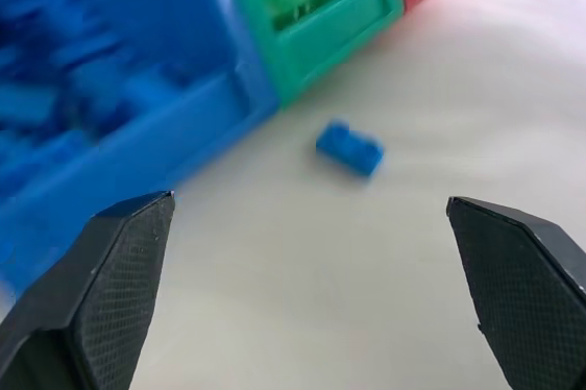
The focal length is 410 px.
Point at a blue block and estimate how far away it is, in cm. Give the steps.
Pixel: (349, 147)
Endpoints: (323, 132), (378, 163)
Span in pixels = sqrt((378 - 323)**2 + (163 - 132)**2) = 63 px
True span ~ 2.9 cm
Distance from the camera = focal length * true span / span in pixels = 410 * 2.9 / 63 = 18.9 cm
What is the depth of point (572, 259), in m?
0.066
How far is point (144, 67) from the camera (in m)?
0.199
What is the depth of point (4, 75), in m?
0.195
